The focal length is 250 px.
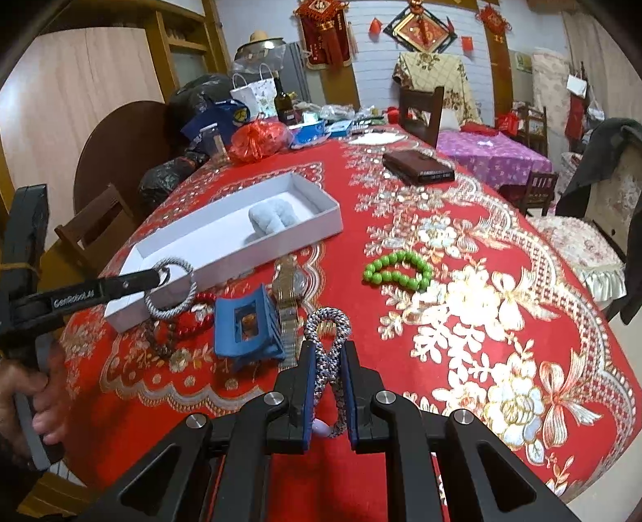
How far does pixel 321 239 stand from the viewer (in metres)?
0.31

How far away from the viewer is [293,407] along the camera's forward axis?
0.07m

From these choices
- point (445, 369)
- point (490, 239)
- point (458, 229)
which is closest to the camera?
point (445, 369)

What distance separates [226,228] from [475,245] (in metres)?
0.36

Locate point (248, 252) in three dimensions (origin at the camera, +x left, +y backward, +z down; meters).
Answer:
(0.081, -0.274, -0.010)

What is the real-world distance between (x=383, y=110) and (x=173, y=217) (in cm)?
273.1

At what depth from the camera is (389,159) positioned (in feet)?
1.57

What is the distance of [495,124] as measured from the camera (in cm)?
233.5

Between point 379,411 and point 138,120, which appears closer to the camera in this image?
point 379,411

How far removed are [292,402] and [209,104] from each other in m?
1.57

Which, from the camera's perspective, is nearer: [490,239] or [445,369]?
[445,369]

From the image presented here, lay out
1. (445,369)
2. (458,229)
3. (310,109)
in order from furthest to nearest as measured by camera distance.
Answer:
(310,109), (458,229), (445,369)

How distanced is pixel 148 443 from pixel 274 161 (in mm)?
736

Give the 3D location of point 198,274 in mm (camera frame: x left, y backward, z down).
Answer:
(138, -260, 13)

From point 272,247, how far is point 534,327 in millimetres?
279

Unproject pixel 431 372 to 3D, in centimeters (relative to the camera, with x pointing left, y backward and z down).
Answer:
(-7.7, -15.1, 7.6)

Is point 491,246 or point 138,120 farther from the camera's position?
point 138,120

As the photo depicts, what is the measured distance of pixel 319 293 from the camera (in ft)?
0.78

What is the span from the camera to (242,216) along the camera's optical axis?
1.367 ft

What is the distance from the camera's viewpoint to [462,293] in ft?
0.65

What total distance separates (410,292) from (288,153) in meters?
0.69

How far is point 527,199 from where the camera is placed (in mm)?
1147

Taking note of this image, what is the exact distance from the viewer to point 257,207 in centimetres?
31.6
